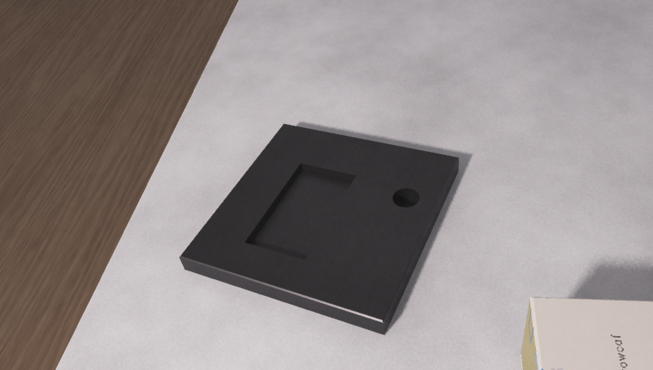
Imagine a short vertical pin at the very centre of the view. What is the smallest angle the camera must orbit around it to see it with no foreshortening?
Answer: 43 degrees
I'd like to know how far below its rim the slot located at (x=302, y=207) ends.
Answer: 0.4 cm
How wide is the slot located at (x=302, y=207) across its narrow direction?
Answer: 2.7 cm
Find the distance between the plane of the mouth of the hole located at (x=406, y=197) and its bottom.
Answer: 0.6 cm
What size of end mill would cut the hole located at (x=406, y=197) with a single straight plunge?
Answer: 1.1 cm
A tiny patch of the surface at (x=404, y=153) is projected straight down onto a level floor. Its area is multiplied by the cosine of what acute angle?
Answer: 0 degrees
